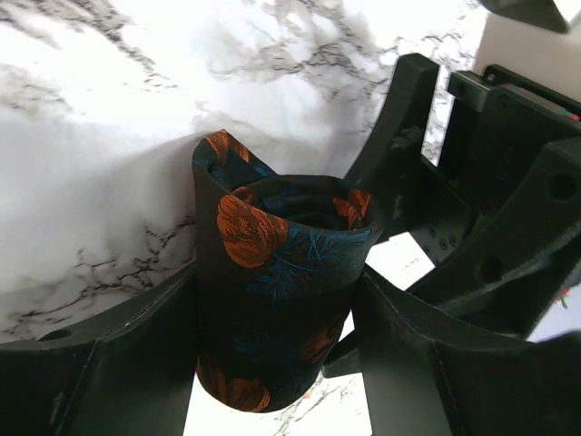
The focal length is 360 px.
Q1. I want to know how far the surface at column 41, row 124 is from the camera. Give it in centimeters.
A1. 11.1 cm.

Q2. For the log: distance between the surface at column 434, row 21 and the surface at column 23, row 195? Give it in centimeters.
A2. 29.3 cm.

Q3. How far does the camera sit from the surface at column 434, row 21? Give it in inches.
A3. 10.7 in.

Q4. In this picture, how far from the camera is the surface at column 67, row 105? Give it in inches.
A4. 4.5 in.

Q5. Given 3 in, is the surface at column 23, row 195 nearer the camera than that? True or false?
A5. False.

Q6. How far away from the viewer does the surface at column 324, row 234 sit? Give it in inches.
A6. 3.7 in.

